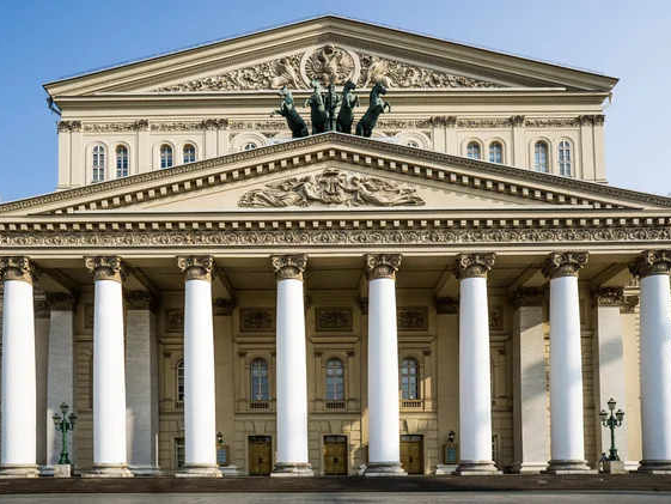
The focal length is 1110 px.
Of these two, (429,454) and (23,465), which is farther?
(429,454)

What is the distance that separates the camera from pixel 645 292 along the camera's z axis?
4159cm

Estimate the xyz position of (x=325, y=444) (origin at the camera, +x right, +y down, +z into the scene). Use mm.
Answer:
(-421, 8469, 48813)

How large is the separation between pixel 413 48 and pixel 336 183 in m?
14.5

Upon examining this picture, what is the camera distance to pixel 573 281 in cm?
4131

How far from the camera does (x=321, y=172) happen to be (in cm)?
4191

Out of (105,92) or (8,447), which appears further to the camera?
(105,92)

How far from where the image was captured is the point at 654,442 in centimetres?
4077

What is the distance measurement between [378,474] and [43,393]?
1596 centimetres

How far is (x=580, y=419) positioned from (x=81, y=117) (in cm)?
2823

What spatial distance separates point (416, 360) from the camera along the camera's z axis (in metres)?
49.3

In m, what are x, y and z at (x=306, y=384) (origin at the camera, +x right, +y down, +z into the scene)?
(-1.17, 5.39, 45.06)

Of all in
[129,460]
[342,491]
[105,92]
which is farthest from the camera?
[105,92]

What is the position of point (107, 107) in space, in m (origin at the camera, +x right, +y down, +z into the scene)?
(-11.12, -7.05, 54.04)

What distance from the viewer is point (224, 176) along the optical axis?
136 ft

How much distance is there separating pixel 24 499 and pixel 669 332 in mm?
23559

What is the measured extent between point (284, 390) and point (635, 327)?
1723cm

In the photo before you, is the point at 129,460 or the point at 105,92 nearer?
the point at 129,460

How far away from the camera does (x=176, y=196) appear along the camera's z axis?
4153 cm

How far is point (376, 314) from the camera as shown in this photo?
135 feet

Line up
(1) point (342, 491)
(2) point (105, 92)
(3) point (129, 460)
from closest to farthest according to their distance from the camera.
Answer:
(1) point (342, 491) < (3) point (129, 460) < (2) point (105, 92)

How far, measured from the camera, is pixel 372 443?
1588 inches

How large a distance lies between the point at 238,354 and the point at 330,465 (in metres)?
6.32
